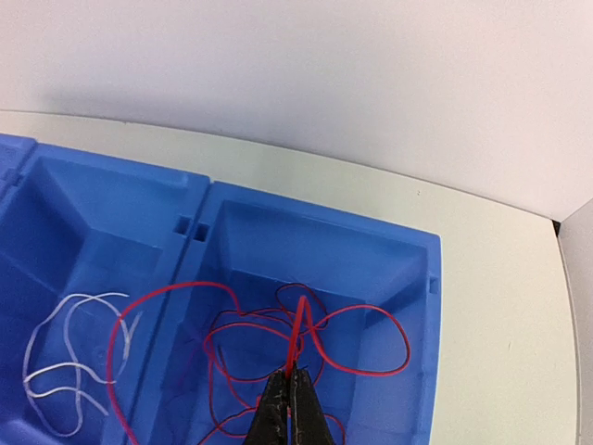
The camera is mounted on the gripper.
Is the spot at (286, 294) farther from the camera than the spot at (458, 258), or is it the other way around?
spot at (458, 258)

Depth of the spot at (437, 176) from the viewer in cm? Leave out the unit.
36

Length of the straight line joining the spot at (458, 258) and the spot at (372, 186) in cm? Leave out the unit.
13

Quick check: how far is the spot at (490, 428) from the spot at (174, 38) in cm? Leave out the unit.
49

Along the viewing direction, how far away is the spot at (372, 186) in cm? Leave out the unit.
35

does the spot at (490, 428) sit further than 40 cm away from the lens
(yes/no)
no

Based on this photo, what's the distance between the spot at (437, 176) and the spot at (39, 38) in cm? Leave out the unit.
51

